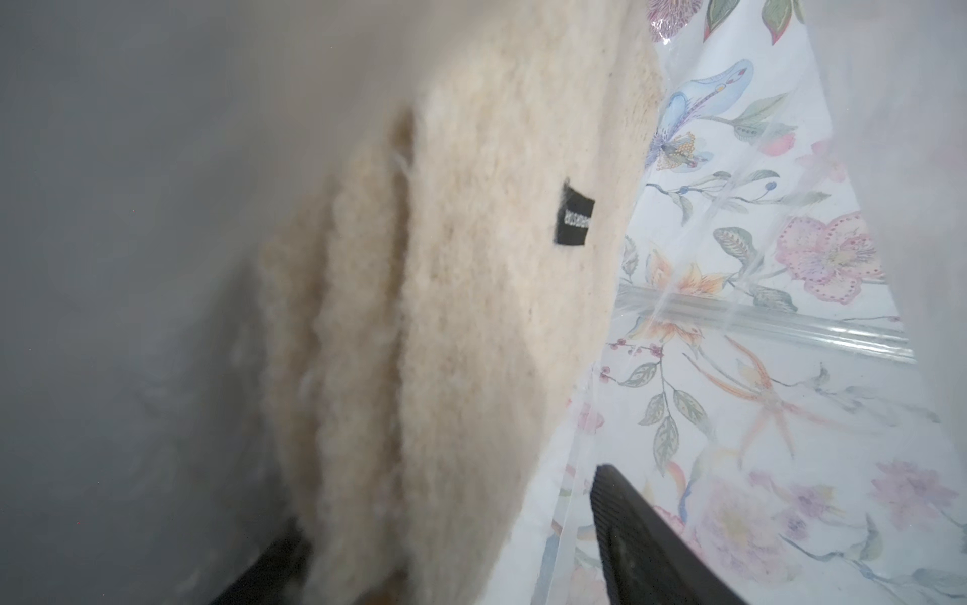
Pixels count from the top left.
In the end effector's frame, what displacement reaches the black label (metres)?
right 0.042, then up 0.048, then forward 0.086
